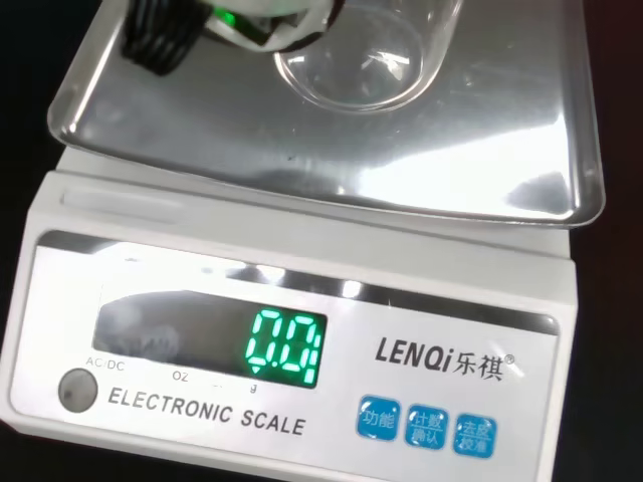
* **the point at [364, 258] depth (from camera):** 21.1 cm
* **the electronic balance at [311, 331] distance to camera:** 20.8 cm
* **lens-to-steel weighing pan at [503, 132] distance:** 22.5 cm
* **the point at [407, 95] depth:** 23.1 cm
